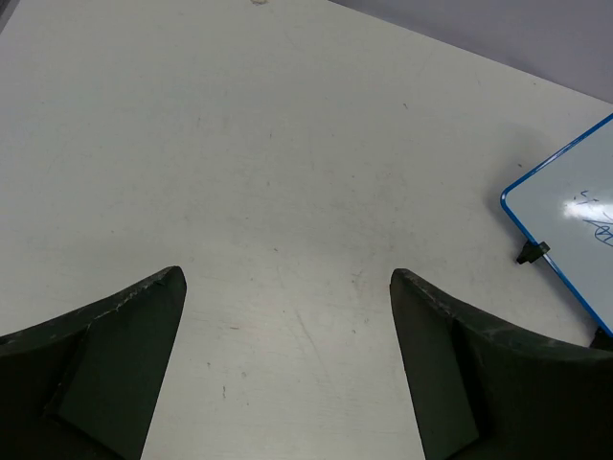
The point at [377, 355] to the point at [311, 306], how far in mm? approx 89mm
Estimate the true distance between the point at [214, 324] and the point at [102, 321]. In mm, please. About 285mm.
Of the point at [246, 218] and the point at [469, 211], which lies nearer to the camera? Going with the point at [246, 218].
Q: distance between the point at [246, 218] and the point at [456, 61] in mm? Looks like 471mm.
